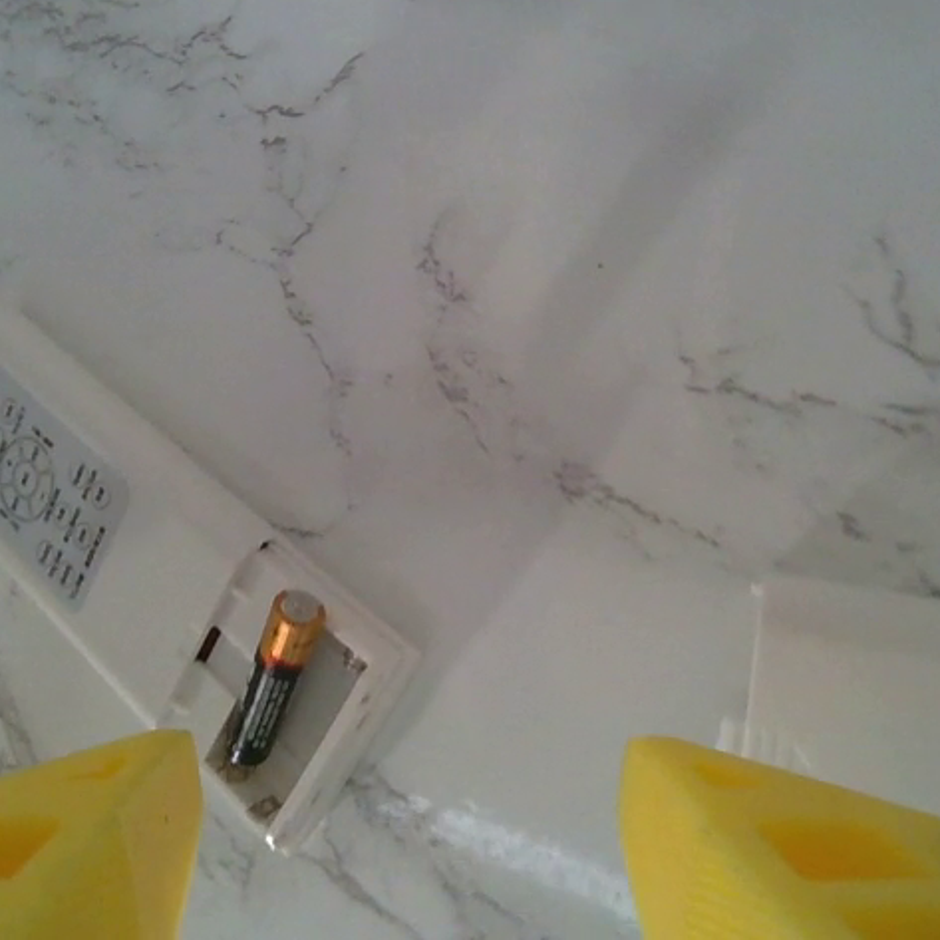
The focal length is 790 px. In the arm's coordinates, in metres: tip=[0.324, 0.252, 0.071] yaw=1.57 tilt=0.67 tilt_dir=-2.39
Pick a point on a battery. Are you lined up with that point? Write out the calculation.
Battery: pixel (297, 617)
Where the gripper would land if lowered straight down: (562, 676)
Offset right in the image ≈ -0.044 m
Offset up in the image ≈ 0.010 m
Image right, in the arm's axes = (cos(yaw), sin(yaw)) = (cos(1.57), sin(1.57)) = (0.001, 1.000)
Image up, in the arm's axes = (-sin(yaw), cos(yaw)) = (-1.000, 0.001)
Move = offset right × image right + offset up × image up = -0.044 × (0.001, 1.000) + 0.010 × (-1.000, 0.001) = (-0.010, -0.044) m
Goal = tip + move = (0.324, 0.252) + (-0.010, -0.044) = (0.314, 0.208) m
Distance to move = √((-0.010)² + (-0.044)²) = 0.045 m
Lined up (within 0.02 m)? 0.045 ≥ 0.02, so no
